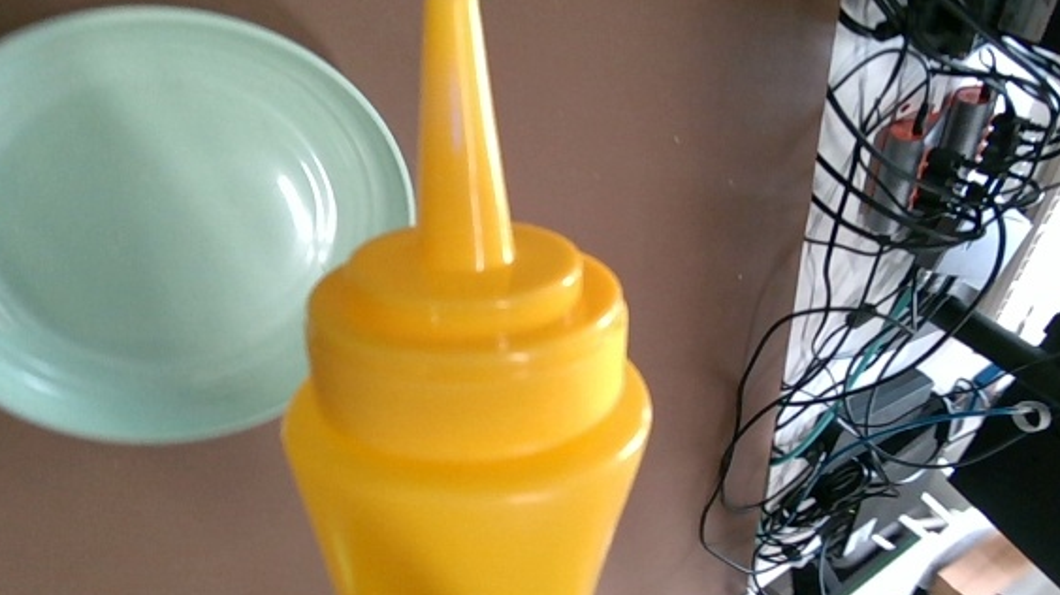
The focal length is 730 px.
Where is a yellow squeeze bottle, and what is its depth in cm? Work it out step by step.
Pixel: (469, 418)
Edges: (312, 367), (638, 466)
Size in pixels = sqrt((638 - 312)**2 + (466 - 367)**2) = 341 px
True size ~ 3.8 cm
Distance from the camera = focal length * true size / size in pixels = 730 * 3.8 / 341 = 8.1 cm
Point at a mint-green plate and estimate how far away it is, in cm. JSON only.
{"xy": [164, 170], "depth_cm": 29.8}
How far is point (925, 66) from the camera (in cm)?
54.0
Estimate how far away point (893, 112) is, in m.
0.563
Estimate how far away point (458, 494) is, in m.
0.075
